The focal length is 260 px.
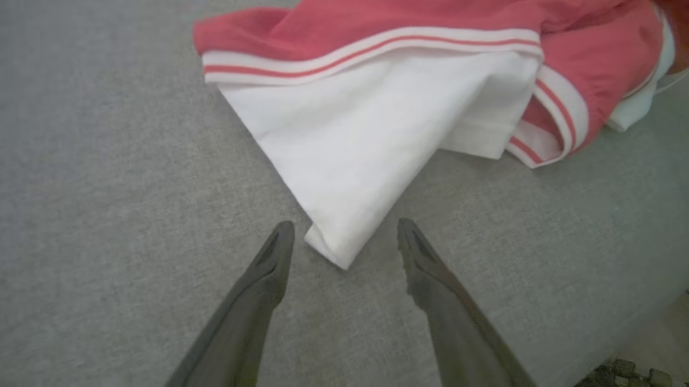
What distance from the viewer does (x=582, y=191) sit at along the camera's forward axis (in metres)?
0.15

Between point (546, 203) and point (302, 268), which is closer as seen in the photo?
point (302, 268)

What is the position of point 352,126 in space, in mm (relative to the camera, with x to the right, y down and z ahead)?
(4, -35, 116)

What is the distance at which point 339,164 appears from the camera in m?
0.11

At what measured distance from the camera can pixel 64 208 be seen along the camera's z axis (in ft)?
0.34

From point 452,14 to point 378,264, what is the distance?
0.14 metres

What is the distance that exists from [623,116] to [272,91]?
0.21 metres

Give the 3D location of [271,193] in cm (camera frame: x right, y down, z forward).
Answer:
(-3.3, -0.5, 11.9)

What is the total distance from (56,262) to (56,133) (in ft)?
0.21

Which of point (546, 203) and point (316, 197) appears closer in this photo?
point (316, 197)

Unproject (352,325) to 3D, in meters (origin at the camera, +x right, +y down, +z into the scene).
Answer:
(0.004, 0.050, 0.108)

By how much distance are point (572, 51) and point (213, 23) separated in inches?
6.90

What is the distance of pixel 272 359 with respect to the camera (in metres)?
0.10

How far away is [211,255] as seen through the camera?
107 millimetres

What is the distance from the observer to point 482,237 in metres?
0.13

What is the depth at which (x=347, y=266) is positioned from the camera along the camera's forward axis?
10.8cm

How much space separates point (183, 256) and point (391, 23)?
0.14 metres

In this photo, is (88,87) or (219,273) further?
(88,87)

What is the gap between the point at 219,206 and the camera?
11.4 cm

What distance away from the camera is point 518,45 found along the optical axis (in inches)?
4.71

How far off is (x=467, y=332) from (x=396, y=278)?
56mm
